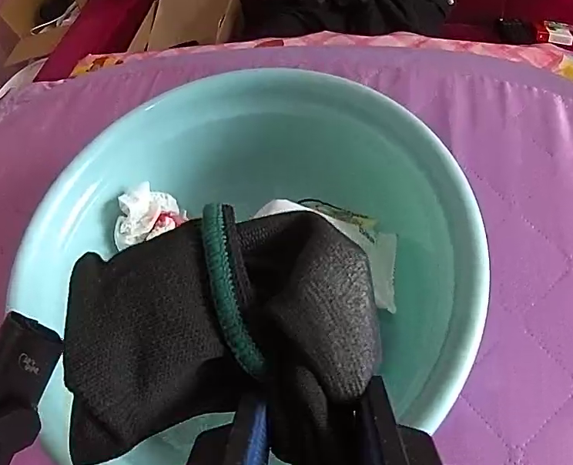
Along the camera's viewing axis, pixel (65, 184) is 0.288 metres out.
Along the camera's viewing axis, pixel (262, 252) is 0.117 metres out.
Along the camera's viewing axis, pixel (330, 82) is 0.282 metres out.
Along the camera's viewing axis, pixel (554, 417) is 0.237 metres out.
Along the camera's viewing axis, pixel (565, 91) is 0.355 metres out.
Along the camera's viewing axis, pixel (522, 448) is 0.234 metres out.
